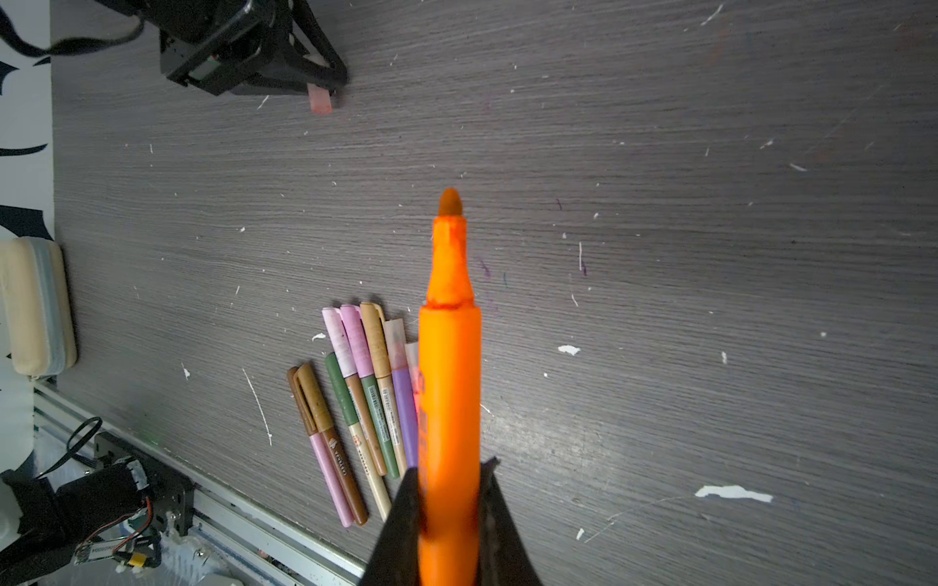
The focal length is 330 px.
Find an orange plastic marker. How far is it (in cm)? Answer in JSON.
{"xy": [451, 316], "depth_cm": 7.1}
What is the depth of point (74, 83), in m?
0.440
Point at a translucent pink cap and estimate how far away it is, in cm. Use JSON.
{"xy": [330, 314], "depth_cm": 27.7}
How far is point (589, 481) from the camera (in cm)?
21.4
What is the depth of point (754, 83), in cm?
17.3
